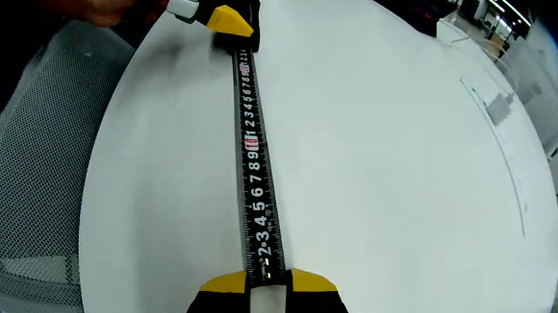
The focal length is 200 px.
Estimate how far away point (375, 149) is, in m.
0.161
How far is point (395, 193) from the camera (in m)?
0.144
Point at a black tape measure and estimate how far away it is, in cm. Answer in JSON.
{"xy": [265, 266], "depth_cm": 10.7}
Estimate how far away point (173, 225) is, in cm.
14.1
